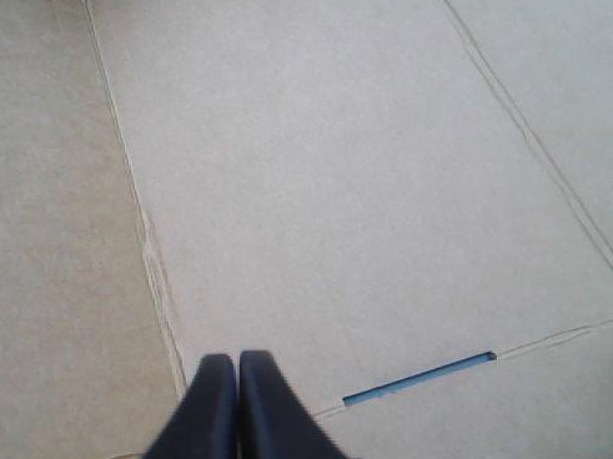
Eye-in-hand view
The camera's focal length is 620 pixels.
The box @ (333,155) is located 19 centimetres from the end effector's fingertips.
